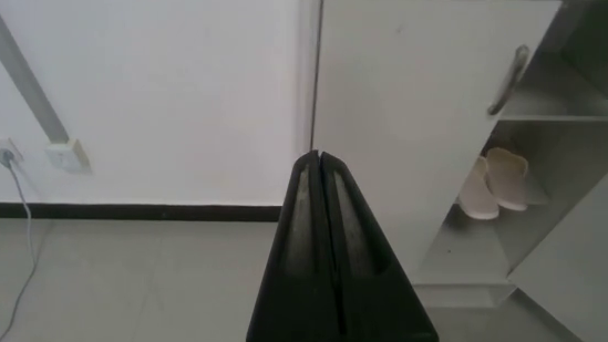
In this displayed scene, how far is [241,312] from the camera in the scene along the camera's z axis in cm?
92.7

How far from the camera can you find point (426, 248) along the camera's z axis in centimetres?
74.2

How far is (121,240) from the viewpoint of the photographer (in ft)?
3.433

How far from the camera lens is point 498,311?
0.981m

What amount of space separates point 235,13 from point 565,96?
59.9 centimetres

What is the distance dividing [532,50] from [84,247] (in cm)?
114.3

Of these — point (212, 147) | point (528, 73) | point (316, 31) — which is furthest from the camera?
point (212, 147)

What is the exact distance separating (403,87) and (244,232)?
752 millimetres

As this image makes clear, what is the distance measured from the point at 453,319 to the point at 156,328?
76.6 cm

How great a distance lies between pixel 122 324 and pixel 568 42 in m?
1.179

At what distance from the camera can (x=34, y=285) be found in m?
0.954

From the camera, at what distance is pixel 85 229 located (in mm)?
1066

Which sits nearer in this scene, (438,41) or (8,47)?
(438,41)

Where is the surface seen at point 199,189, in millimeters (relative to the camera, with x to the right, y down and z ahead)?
(-295, 53, 1013)

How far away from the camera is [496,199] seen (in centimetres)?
73.7

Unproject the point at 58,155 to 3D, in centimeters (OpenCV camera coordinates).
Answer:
(-60.8, -3.9, 87.3)

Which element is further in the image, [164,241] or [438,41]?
[164,241]

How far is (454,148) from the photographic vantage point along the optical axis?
1.767ft

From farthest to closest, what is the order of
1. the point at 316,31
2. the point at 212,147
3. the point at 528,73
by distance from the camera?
the point at 212,147 > the point at 528,73 > the point at 316,31

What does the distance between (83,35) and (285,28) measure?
39.4cm

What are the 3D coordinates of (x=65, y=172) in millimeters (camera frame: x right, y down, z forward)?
(-643, 3, 952)

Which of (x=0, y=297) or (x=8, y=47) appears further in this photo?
(x=0, y=297)

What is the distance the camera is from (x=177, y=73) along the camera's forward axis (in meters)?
0.760
